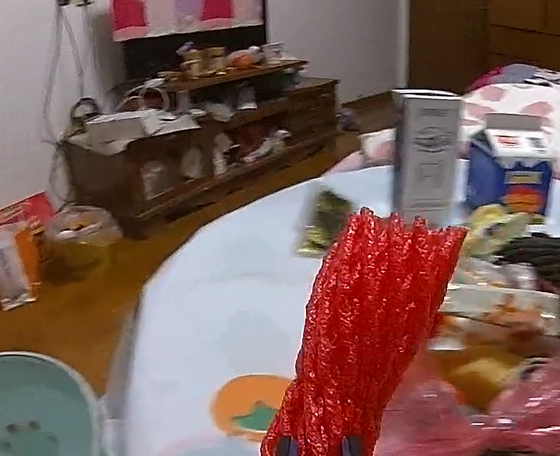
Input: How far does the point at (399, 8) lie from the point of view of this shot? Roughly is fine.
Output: 13ft from the camera.
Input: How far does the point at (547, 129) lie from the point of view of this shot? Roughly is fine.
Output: 4ft from the camera.
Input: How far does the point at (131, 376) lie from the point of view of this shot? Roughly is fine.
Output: 1ft from the camera.
